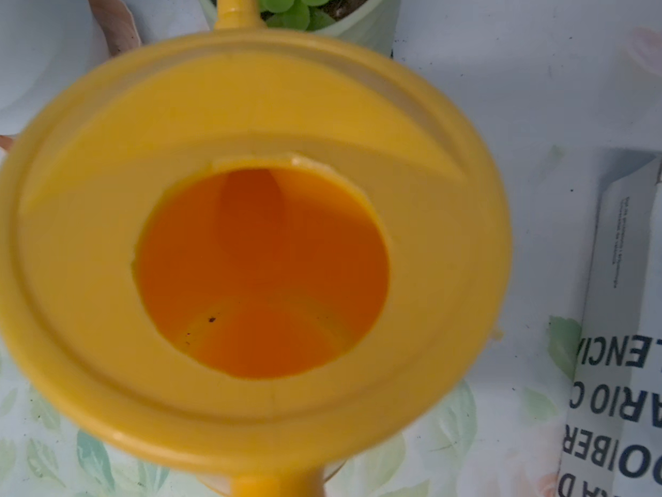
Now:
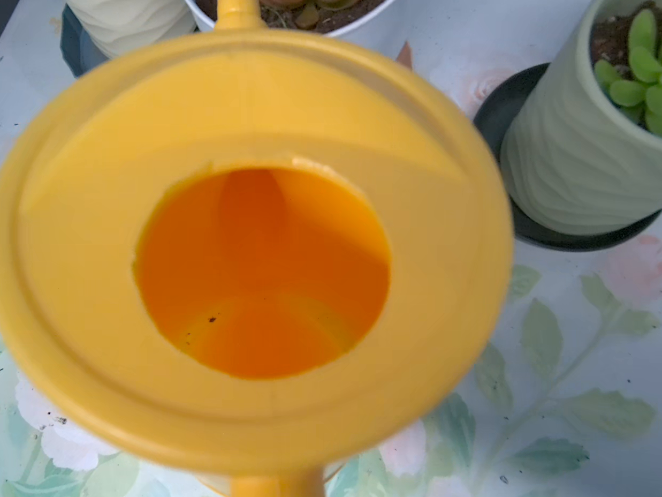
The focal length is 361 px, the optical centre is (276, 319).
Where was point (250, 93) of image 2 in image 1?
moved
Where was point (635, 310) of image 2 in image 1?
hidden
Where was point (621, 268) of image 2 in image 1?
hidden
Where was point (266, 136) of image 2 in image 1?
moved
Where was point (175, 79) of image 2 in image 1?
moved
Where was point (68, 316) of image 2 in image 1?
moved
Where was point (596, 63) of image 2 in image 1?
out of view
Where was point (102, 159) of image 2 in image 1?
moved
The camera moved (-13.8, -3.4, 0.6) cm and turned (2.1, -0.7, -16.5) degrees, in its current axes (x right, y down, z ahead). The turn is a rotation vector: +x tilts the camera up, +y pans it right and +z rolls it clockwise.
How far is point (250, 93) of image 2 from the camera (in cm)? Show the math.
Match in image 1: it moved, so can't triangulate
Depth by eye: about 6.7 cm
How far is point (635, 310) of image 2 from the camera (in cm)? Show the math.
Match in image 1: hidden, so can't triangulate
Depth by eye: about 23.8 cm
